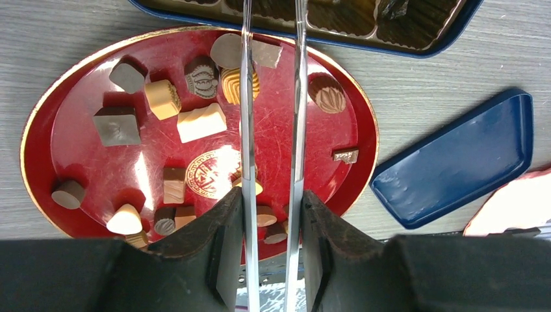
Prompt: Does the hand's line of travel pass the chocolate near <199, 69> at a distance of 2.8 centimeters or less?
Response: no

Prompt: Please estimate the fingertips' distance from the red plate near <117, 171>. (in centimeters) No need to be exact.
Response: 17

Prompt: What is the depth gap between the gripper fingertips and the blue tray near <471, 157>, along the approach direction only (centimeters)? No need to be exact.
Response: 14

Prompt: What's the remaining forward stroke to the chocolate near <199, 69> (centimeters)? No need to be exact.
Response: 8

